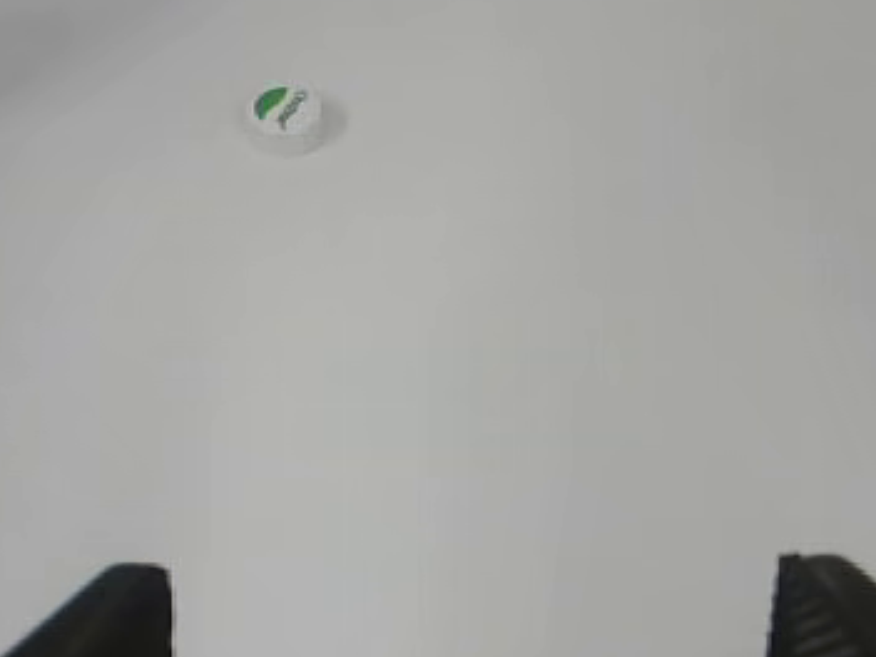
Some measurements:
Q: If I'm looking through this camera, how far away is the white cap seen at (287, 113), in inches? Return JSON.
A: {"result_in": 17.3}
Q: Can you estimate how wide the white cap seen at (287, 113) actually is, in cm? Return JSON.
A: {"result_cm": 2.5}
